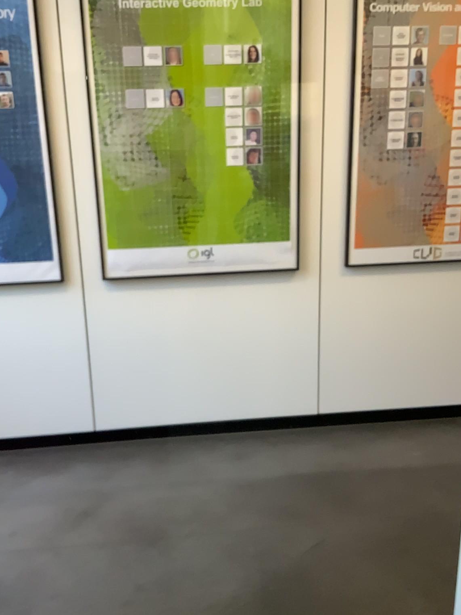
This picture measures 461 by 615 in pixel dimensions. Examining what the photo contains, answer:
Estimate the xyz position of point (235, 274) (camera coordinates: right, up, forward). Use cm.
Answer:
(2, 15, 301)

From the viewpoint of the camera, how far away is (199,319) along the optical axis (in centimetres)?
306

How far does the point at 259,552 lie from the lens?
8.00ft

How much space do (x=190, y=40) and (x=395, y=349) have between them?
69.4 inches

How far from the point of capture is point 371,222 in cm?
305

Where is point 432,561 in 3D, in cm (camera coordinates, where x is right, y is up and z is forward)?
(72, -91, 238)

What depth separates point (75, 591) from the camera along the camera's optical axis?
7.38ft

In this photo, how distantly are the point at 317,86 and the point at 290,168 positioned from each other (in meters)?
0.37

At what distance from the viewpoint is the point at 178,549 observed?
245 centimetres

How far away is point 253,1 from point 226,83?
1.14 ft

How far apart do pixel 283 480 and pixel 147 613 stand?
3.05ft

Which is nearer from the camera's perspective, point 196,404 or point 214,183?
point 214,183

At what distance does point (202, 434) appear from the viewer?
3.20 m

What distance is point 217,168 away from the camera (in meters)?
2.88

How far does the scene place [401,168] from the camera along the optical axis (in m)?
2.99

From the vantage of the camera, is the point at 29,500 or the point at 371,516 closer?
the point at 29,500

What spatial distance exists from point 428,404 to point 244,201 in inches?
57.1

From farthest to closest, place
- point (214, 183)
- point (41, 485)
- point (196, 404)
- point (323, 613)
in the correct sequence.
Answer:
point (196, 404)
point (214, 183)
point (323, 613)
point (41, 485)

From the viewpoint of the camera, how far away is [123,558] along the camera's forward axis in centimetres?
240

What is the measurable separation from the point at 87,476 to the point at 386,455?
2.43 meters

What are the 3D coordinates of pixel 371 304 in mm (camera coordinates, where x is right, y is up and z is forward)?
(687, 16, 3185)

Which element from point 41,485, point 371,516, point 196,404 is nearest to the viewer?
point 41,485

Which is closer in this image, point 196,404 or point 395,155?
point 395,155
